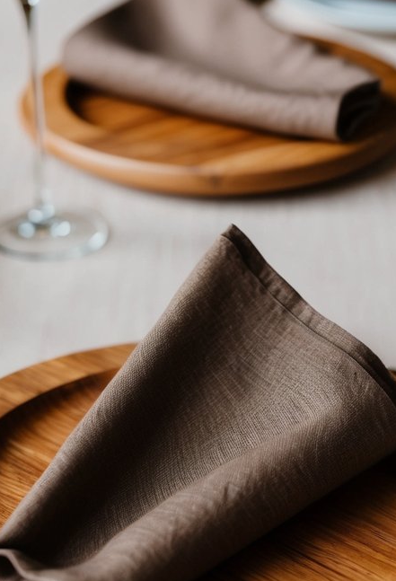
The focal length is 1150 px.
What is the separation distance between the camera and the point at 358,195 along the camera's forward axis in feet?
2.95

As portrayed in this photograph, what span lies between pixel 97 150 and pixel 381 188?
23cm

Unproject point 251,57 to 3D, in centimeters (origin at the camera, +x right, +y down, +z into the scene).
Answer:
(5, -20, 100)

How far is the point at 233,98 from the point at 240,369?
1.27ft

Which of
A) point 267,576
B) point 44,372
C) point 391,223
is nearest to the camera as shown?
point 267,576

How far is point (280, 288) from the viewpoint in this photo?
592mm

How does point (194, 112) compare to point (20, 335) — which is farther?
point (194, 112)

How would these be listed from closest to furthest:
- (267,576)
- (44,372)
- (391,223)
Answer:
(267,576)
(44,372)
(391,223)

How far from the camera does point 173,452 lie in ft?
1.79

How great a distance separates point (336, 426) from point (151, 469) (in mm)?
88

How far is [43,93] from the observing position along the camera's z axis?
1015 millimetres

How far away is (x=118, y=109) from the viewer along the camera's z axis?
1004mm

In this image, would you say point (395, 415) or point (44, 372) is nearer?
point (395, 415)

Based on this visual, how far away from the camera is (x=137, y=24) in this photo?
1.05 metres

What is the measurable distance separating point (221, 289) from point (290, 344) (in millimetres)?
45

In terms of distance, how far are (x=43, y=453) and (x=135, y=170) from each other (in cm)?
34

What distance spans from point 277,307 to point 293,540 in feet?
0.40

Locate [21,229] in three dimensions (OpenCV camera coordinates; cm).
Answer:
(-13, -5, 85)

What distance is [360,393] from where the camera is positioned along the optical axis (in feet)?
1.80

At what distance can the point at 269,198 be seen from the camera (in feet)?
2.94

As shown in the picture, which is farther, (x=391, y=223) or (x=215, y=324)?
(x=391, y=223)

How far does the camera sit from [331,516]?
0.55 metres

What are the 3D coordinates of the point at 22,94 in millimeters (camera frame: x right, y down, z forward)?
(-155, -173, 1018)
